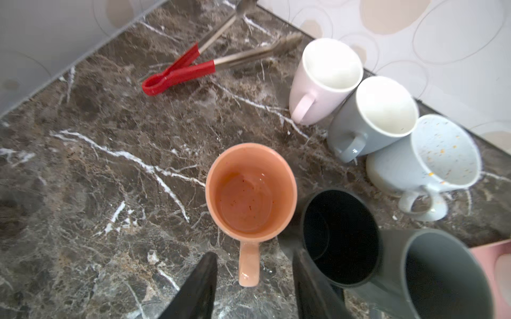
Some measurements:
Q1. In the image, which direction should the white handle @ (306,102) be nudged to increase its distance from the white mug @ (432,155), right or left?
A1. left

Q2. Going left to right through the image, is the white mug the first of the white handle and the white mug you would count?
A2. no

